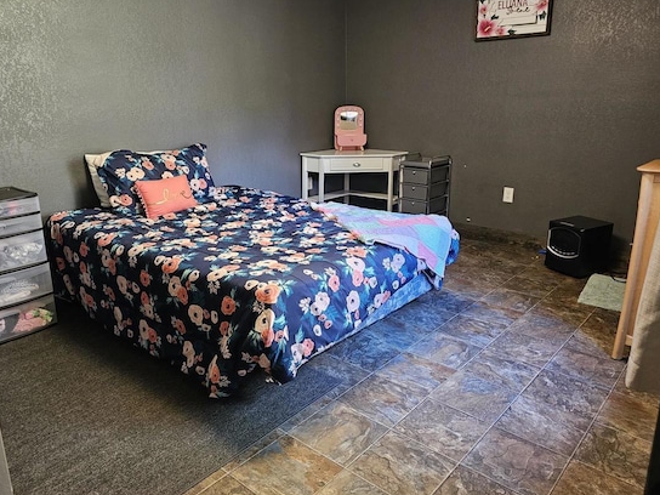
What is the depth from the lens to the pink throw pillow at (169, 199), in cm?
310.5
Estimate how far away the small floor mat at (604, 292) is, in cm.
316.8
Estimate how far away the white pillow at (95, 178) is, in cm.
317.6
